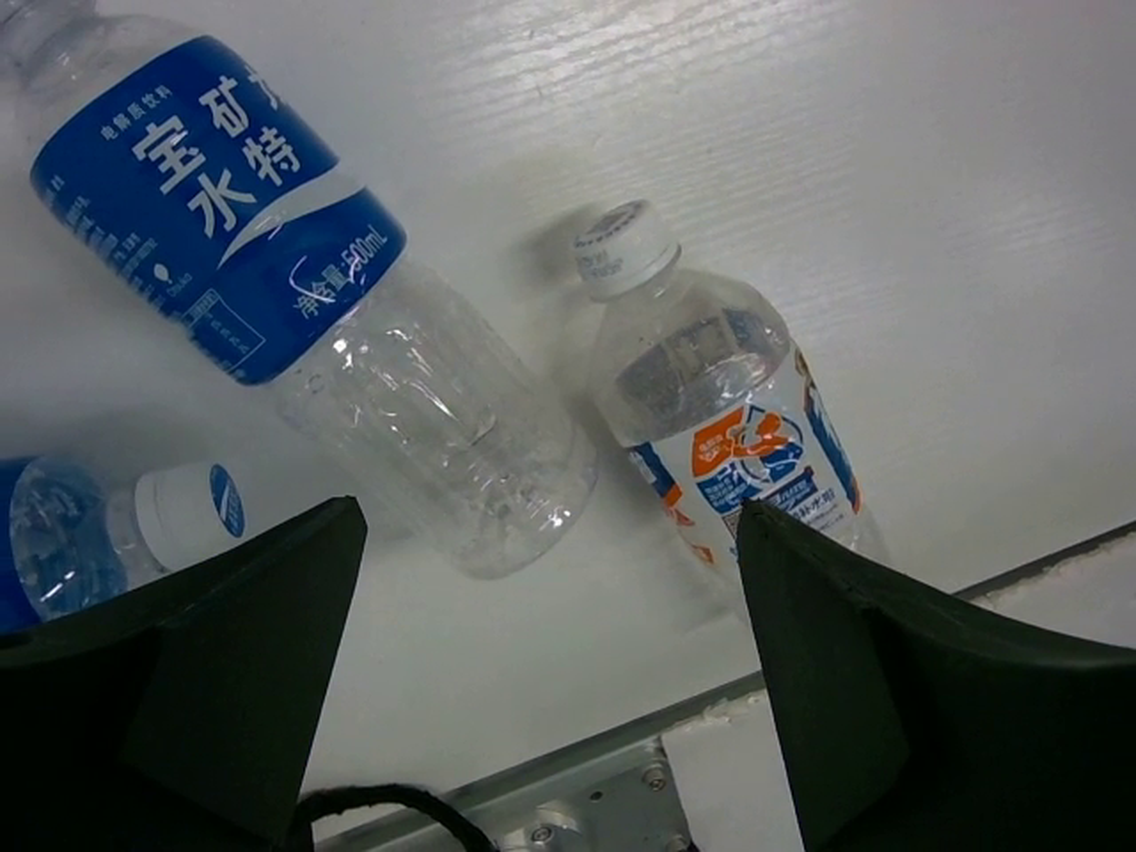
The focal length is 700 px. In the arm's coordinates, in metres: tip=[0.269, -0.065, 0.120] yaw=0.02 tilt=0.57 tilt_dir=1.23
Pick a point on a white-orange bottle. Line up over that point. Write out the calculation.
White-orange bottle: at (726, 426)
Where the gripper would land: (504, 420)
Error right in the image ≈ 0.068 m
Error up in the image ≈ -0.005 m
Image right, in the arm's axes = (cos(yaw), sin(yaw)) = (cos(0.02), sin(0.02)) = (1.000, 0.020)
Image up, in the arm's axes = (-sin(yaw), cos(yaw)) = (-0.020, 1.000)
Move = error right × image right + error up × image up = 0.068 × (1.000, 0.020) + (-0.005) × (-0.020, 1.000) = (0.068, -0.004) m
Target = tip + move = (0.269, -0.065) + (0.068, -0.004) = (0.337, -0.069) m
Length of the move = √(0.068² + (-0.004)²) = 0.068 m
Lined up already (within 0.02 m)? 0.068 ≥ 0.02, so no
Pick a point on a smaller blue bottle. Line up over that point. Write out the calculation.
Smaller blue bottle: at (107, 535)
Where the gripper would land: (504, 420)
Error right in the image ≈ -0.119 m
Error up in the image ≈ -0.032 m
Image right, in the arm's axes = (cos(yaw), sin(yaw)) = (cos(0.02), sin(0.02)) = (1.000, 0.020)
Image up, in the arm's axes = (-sin(yaw), cos(yaw)) = (-0.020, 1.000)
Move = error right × image right + error up × image up = -0.119 × (1.000, 0.020) + (-0.032) × (-0.020, 1.000) = (-0.118, -0.034) m
Target = tip + move = (0.269, -0.065) + (-0.118, -0.034) = (0.151, -0.099) m
Length of the move = √((-0.118)² + (-0.034)²) = 0.123 m
Lined up already (within 0.02 m)? 0.123 ≥ 0.02, so no
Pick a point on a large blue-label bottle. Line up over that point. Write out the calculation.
Large blue-label bottle: at (267, 229)
Where the gripper would land: (504, 420)
Error right in the image ≈ -0.056 m
Error up in the image ≈ 0.057 m
Image right, in the arm's axes = (cos(yaw), sin(yaw)) = (cos(0.02), sin(0.02)) = (1.000, 0.020)
Image up, in the arm's axes = (-sin(yaw), cos(yaw)) = (-0.020, 1.000)
Move = error right × image right + error up × image up = -0.056 × (1.000, 0.020) + 0.057 × (-0.020, 1.000) = (-0.057, 0.056) m
Target = tip + move = (0.269, -0.065) + (-0.057, 0.056) = (0.212, -0.009) m
Length of the move = √((-0.057)² + 0.056²) = 0.080 m
Lined up already (within 0.02 m)? 0.080 ≥ 0.02, so no
